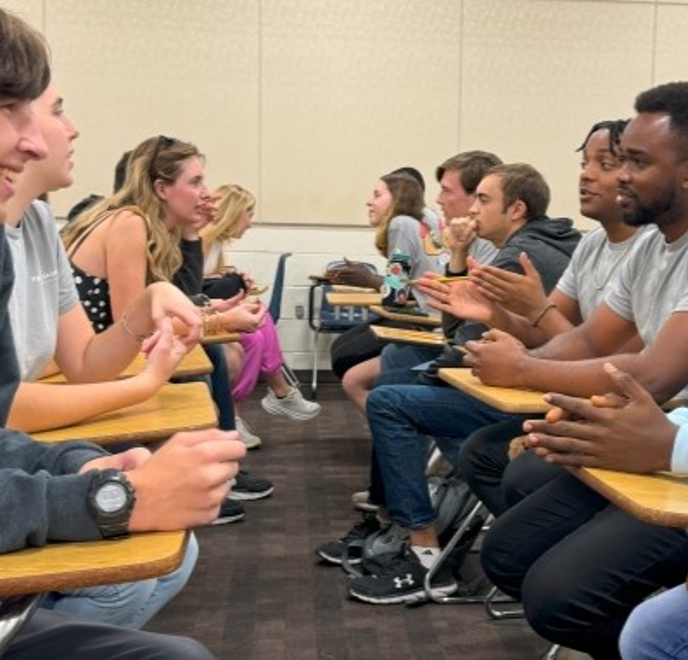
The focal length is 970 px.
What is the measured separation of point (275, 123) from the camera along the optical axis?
655 centimetres

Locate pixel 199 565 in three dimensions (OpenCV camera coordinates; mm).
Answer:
(-475, 779, 3228)

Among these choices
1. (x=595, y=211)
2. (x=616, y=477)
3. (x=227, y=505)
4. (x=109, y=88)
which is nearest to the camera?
(x=616, y=477)

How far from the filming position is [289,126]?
21.5ft

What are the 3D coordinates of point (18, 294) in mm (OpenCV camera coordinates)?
(-650, -71, 1970)

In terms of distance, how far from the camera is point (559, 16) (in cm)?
659

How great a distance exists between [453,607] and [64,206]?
4.63 m

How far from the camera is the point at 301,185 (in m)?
6.60

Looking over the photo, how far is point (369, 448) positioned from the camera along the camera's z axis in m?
4.79

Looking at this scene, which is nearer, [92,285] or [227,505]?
[92,285]

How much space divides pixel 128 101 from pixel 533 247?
4022mm

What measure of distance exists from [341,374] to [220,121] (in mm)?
2557

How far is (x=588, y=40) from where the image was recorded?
6.60 metres

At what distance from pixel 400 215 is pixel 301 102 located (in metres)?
1.75

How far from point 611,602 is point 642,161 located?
102cm

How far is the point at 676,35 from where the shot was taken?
6.63 metres

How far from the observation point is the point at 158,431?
5.54ft

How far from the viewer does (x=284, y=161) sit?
21.6ft

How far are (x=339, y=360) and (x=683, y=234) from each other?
102 inches

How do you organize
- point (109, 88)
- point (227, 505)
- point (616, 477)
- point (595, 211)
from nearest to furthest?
point (616, 477) < point (595, 211) < point (227, 505) < point (109, 88)

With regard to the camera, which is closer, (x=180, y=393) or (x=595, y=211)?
(x=180, y=393)

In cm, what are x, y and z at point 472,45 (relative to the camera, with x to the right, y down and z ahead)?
(88, -193, 658)

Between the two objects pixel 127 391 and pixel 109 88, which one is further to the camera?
pixel 109 88
